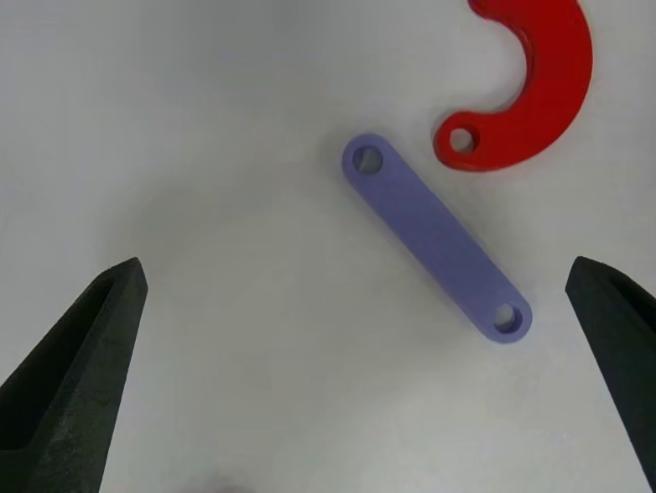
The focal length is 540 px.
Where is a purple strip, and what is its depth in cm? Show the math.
Position in the image: (434, 239)
Edge pixels: (350, 141), (521, 337)
Apparent size = √((521 - 350)² + (337 - 141)²) = 260 px
Real size ≈ 8.7 cm
Distance = focal length × real size / apparent size = 540 × 8.7 / 260 = 18.1 cm
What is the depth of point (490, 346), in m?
0.191
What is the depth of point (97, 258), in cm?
19.0
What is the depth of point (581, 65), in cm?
17.6
